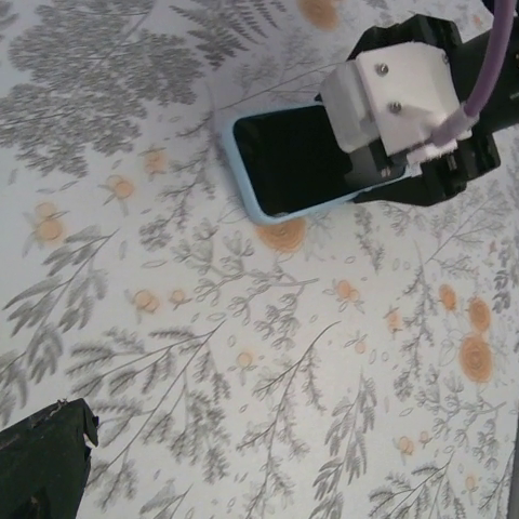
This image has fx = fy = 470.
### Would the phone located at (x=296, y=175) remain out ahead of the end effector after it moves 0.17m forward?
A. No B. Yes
B.

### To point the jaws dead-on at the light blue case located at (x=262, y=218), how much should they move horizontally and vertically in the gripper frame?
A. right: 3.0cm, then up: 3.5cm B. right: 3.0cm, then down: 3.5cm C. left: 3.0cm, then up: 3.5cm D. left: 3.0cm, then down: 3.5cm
D.

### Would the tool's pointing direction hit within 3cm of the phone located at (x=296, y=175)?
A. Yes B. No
A.

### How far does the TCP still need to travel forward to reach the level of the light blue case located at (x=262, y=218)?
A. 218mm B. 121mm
A.

